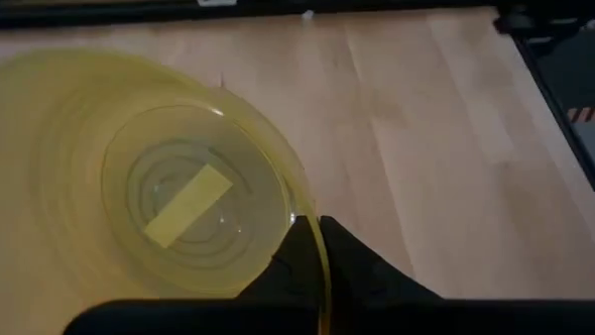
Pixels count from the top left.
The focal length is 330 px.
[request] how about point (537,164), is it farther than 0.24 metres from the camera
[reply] yep
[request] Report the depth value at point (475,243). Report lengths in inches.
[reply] 14.0 inches
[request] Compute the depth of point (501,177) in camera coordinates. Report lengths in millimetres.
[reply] 392 millimetres
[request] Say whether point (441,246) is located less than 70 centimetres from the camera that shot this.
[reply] yep
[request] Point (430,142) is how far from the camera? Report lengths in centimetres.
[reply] 40.5 centimetres
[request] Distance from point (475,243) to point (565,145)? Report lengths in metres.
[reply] 0.194 metres
